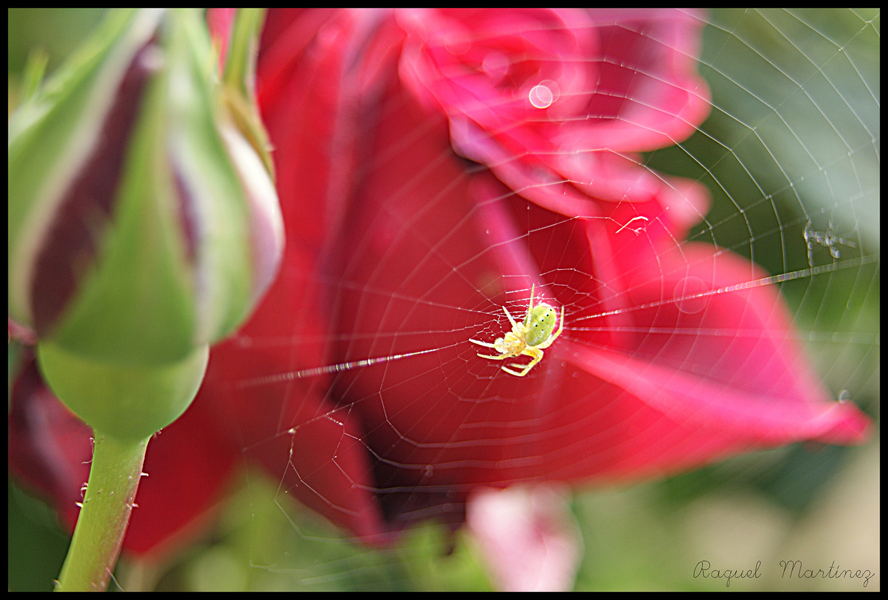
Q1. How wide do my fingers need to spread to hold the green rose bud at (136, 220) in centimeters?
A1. 2.3 cm

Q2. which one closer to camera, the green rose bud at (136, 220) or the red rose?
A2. the green rose bud

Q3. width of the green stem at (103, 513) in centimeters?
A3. 0.5 cm

